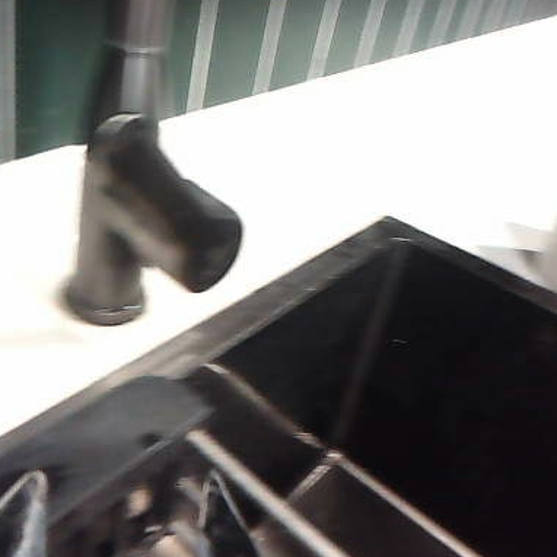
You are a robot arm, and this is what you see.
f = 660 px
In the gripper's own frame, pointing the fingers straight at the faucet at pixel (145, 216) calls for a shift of 1.0 centimeters left and 4.1 centimeters down.
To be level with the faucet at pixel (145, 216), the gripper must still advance 16.8 centimeters.
